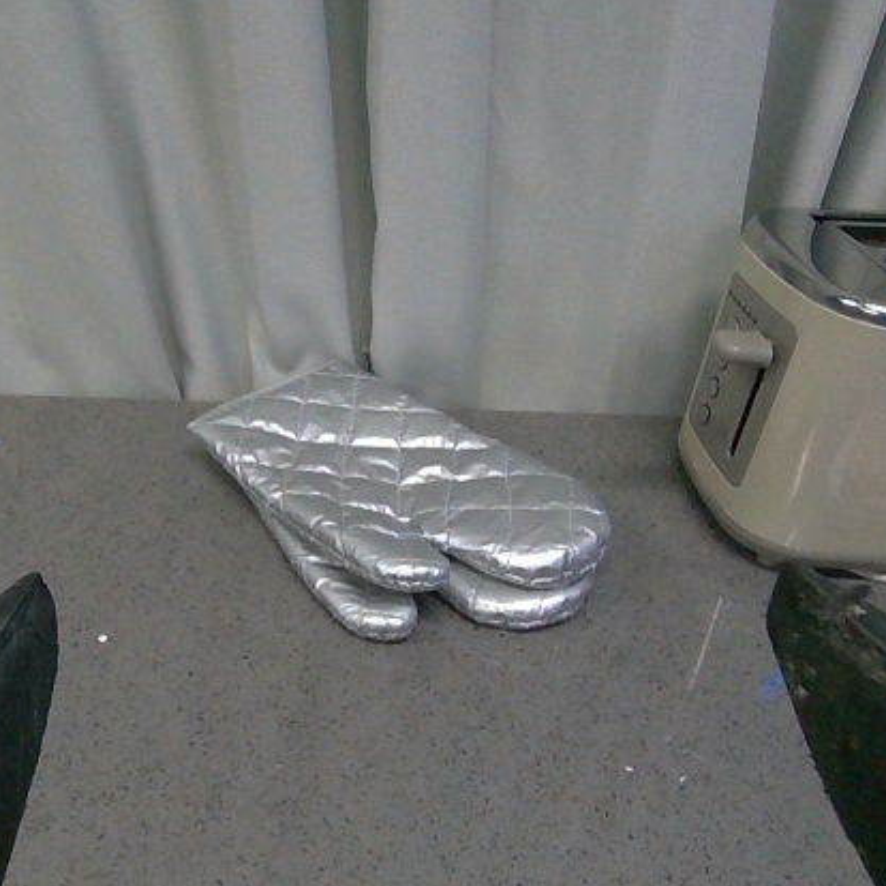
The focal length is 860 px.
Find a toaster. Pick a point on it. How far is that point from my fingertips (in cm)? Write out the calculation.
Where the fingertips would meet: at (408, 591), depth ≈ 10.2 cm
Toaster: at (844, 429), depth ≈ 46.6 cm
Ahead = object depth − fingertip depth = 46.6 − 10.2 = 36.4 cm
Right of the fingertips ≈ 27.7 cm
Down from the fingertips ≈ -2.3 cm
Straight-line distance = √(ahead² + right² + down²) = √(36.4² + 27.7² + (-2.3)²) = 45.8 cm
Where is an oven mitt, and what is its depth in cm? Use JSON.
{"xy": [377, 478], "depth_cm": 56.3}
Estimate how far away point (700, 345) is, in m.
0.644
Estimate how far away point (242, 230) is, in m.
0.626
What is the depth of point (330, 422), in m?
0.607
